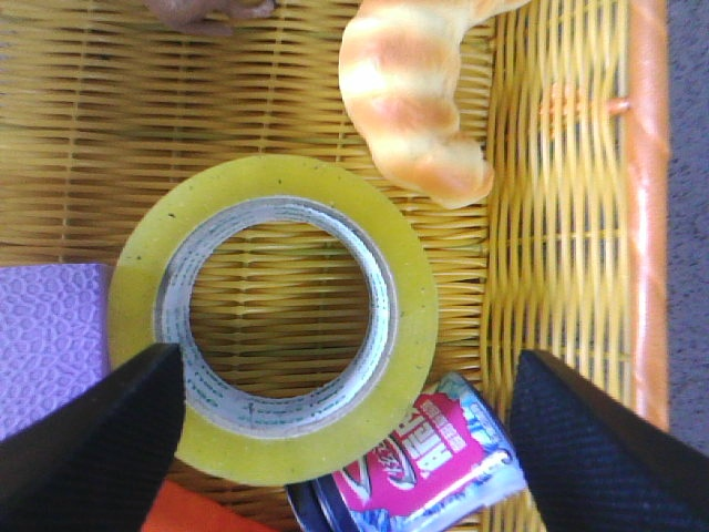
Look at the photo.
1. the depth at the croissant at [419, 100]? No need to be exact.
21 centimeters.
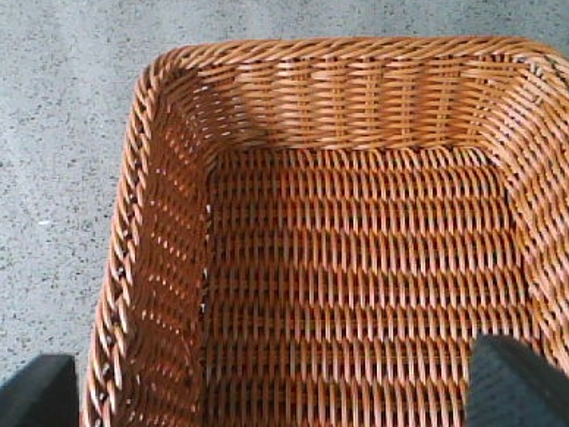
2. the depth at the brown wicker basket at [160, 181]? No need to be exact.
37 centimeters.
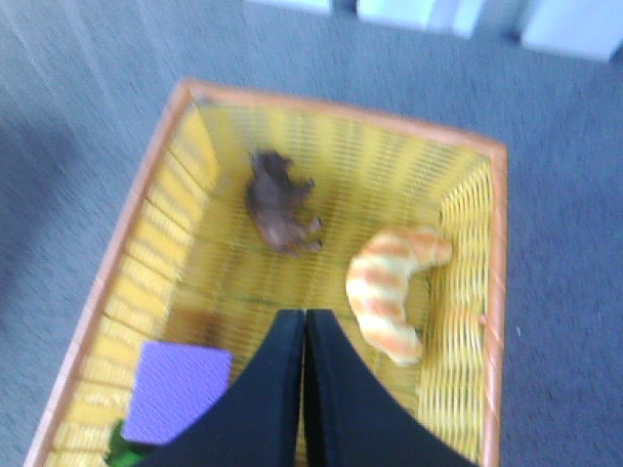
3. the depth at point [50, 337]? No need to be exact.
42 centimeters.
